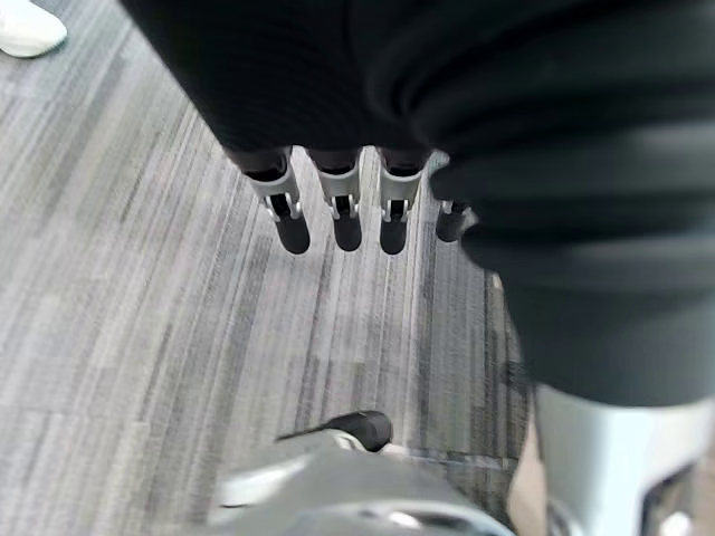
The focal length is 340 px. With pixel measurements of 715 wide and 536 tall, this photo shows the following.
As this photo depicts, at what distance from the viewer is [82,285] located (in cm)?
59.5

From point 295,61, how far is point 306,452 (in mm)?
248

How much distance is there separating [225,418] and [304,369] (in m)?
0.146

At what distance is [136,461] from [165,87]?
0.731 m

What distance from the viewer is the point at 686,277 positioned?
0.052 meters

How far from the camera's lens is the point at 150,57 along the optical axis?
2.461 ft

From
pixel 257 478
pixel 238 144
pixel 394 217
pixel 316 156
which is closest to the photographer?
pixel 238 144

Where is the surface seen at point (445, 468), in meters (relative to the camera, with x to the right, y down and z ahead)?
(0.130, 0.314, 0.559)

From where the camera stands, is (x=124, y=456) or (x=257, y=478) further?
(x=124, y=456)

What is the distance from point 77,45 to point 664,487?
112.1 cm

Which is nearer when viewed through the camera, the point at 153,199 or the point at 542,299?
the point at 542,299

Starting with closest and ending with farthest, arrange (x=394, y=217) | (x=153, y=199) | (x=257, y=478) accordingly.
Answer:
(x=394, y=217) < (x=257, y=478) < (x=153, y=199)

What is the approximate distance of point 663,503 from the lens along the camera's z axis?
0.071 m

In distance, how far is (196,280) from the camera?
62.0 cm

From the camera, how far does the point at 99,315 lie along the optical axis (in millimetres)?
581

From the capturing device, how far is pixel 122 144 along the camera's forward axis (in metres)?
0.678

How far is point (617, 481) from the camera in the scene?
0.224ft

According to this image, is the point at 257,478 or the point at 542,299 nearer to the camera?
the point at 542,299

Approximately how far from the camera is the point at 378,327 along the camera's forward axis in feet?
2.053

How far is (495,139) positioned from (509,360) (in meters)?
0.655

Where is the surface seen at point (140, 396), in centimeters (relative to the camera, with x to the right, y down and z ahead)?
(-36.7, 19.1, 54.6)

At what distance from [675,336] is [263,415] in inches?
23.21

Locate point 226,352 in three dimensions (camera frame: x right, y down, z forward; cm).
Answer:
(-24.3, 12.7, 58.3)
